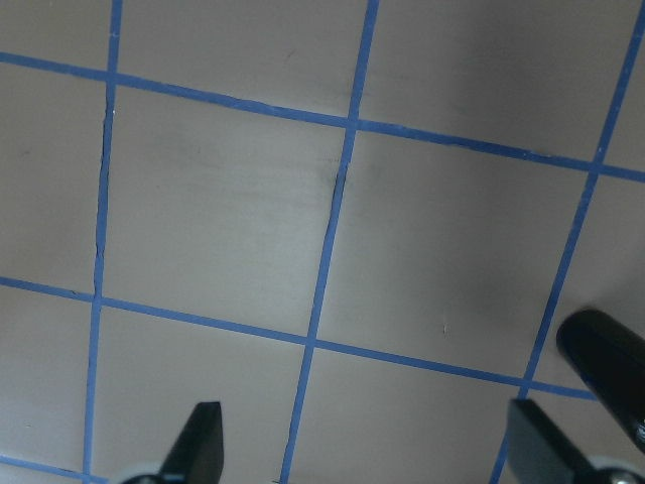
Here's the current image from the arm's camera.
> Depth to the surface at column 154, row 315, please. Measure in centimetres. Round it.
52 centimetres from the camera.
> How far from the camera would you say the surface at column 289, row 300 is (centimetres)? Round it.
50 centimetres or so.
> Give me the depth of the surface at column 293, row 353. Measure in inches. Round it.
Looks like 20 inches.
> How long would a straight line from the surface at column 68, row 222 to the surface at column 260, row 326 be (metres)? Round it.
Estimated: 0.23 metres.
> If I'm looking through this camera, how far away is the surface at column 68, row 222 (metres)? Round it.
0.50 metres, roughly.
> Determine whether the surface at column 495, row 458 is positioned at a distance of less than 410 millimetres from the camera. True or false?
False.
